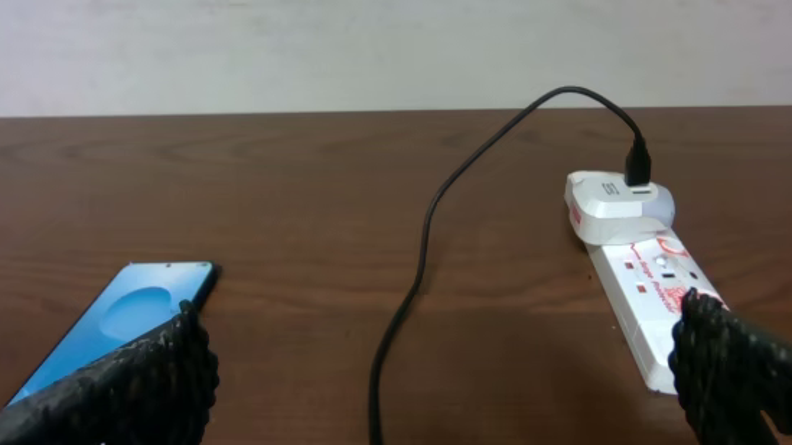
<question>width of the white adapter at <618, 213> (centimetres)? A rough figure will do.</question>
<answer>7 centimetres.</answer>
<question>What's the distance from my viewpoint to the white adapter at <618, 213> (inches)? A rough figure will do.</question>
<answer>13 inches.</answer>
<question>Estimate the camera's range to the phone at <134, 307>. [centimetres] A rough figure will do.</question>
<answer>32 centimetres.</answer>
